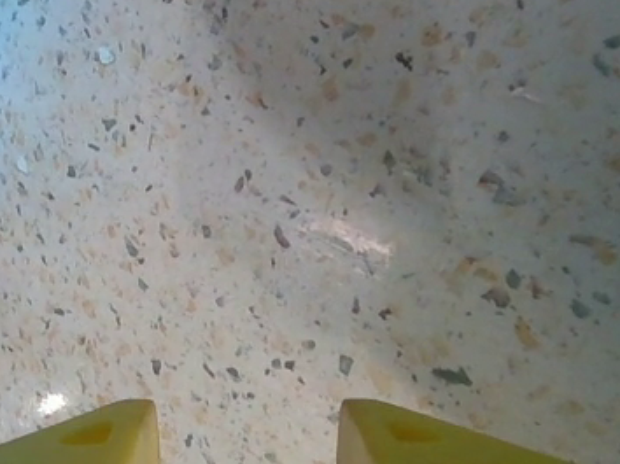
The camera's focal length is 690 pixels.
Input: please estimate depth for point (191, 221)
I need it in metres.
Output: 0.126
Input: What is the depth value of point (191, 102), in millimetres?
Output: 120
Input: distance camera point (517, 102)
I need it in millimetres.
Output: 88
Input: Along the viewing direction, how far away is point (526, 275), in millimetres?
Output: 93
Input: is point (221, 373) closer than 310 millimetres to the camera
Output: yes
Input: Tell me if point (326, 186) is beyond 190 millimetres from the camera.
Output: no
